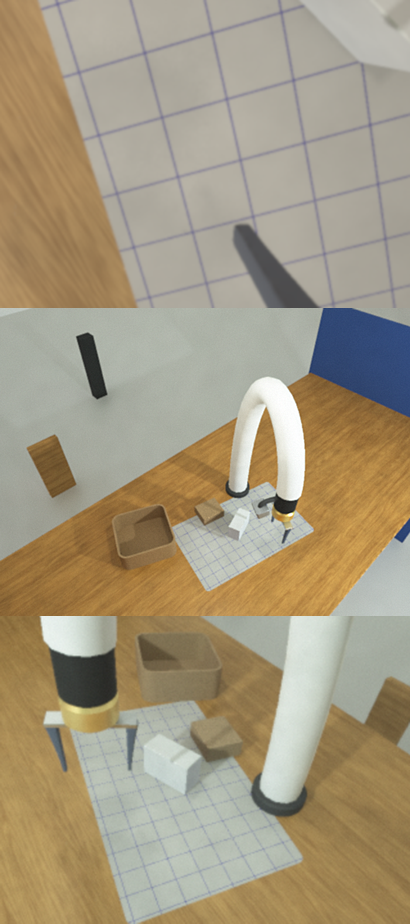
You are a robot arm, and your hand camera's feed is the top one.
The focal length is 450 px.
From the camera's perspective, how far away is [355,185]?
0.262 metres

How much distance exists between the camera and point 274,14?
0.225 meters

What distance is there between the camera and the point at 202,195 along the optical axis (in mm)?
247

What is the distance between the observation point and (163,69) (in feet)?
0.729

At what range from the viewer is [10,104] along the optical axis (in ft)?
0.694

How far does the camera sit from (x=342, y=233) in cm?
27.0

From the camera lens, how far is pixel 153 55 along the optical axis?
0.219 meters

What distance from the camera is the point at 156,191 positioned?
0.241m
